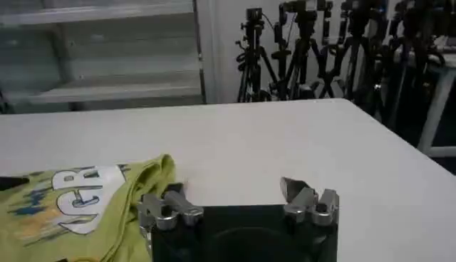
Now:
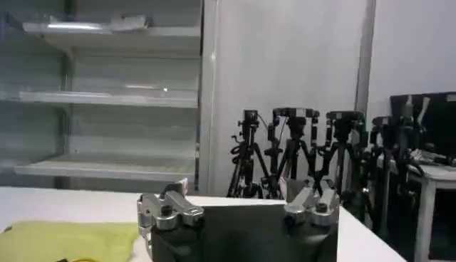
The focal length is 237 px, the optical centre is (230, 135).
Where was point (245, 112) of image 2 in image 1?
[248, 11]
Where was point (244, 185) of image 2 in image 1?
[252, 93]
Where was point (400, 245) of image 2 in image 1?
[406, 136]
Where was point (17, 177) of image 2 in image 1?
[34, 107]
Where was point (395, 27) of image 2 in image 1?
out of view
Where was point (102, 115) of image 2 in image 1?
[96, 34]
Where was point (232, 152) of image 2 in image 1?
[237, 59]
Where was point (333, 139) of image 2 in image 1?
[347, 34]
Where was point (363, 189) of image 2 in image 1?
[376, 86]
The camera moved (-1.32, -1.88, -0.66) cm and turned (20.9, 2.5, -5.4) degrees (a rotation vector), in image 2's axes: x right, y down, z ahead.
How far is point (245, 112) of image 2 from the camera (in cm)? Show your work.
Same point in image 1: (248, 11)
Lens distortion: small
With the camera's turn undone = (248, 11) rotated by (-20.9, -2.5, 5.4) degrees = (243, 109)
Disparity in y = 109 - 112 = -3 px, too small to triangulate
Depth by eye ≈ 120.2 cm
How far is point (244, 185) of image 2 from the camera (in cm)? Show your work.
Same point in image 1: (252, 93)
Lens distortion: small
With the camera's turn undone = (252, 93) rotated by (-20.9, -2.5, 5.4) degrees = (241, 182)
Disparity in x = 241 - 244 = -3 px, too small to triangulate
Depth by eye ≈ 123.3 cm
